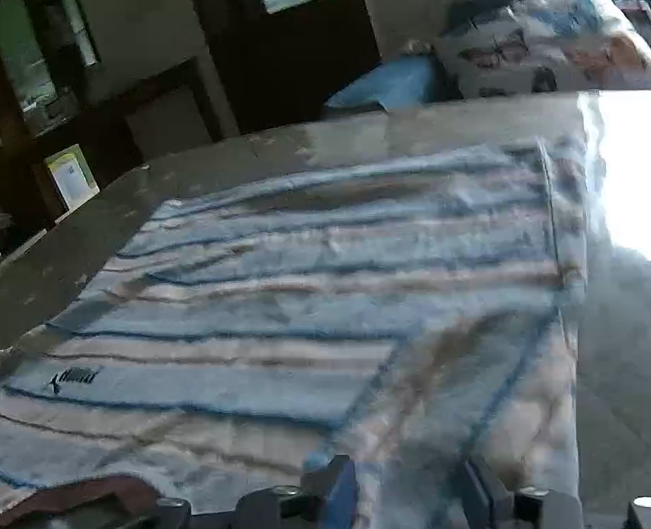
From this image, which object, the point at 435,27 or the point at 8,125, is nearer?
the point at 435,27

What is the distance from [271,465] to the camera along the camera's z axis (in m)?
0.207

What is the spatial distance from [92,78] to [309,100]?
1.266 m

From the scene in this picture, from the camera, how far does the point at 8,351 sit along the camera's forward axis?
1.228 feet

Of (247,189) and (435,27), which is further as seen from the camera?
(435,27)

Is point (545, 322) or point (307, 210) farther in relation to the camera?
point (307, 210)

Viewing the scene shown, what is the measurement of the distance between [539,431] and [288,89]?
2.594 m

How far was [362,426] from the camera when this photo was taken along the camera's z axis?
8.09 inches

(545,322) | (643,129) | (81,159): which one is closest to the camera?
(545,322)

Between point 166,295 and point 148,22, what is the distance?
2605 millimetres

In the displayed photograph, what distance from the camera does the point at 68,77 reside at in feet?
10.120

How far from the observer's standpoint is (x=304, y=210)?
44.0 cm

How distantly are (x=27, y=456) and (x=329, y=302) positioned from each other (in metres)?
0.213

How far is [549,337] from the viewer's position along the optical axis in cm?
20.8

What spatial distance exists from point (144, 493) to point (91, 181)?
462.4cm

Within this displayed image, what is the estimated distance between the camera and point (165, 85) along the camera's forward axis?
7.743 feet

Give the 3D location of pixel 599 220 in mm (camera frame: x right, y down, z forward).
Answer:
(168, -32, 293)

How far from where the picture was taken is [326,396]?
0.769 ft

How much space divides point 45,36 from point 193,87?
1.400 m

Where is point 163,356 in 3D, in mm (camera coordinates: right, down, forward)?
(-103, 55, 315)

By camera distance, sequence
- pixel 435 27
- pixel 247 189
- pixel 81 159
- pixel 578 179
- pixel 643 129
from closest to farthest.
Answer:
pixel 578 179
pixel 643 129
pixel 247 189
pixel 435 27
pixel 81 159

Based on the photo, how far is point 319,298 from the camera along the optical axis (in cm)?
31.4

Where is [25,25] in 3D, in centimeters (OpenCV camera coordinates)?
(-254.7, -205.8, 351.4)
